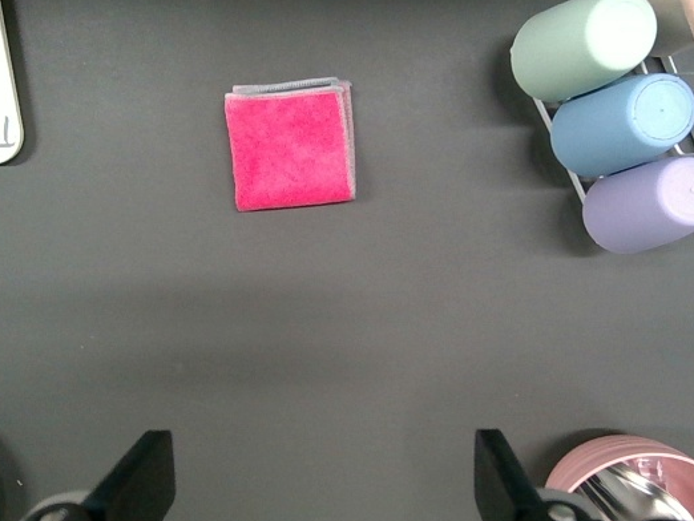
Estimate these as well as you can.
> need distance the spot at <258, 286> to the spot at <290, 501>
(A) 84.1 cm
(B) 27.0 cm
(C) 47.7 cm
B
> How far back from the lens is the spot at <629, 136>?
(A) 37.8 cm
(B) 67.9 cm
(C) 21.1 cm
A
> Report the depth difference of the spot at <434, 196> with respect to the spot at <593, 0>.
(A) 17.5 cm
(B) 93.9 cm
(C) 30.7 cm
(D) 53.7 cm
A
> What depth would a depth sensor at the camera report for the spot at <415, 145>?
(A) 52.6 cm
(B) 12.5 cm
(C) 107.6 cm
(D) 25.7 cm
A
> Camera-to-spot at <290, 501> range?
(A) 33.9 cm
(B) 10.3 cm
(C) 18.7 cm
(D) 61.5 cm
D
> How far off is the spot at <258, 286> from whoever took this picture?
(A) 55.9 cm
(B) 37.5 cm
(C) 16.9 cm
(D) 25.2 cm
A
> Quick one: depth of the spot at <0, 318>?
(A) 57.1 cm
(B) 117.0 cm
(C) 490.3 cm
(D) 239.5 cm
A
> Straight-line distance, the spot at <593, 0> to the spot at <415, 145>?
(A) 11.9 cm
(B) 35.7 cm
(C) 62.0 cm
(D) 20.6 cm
D
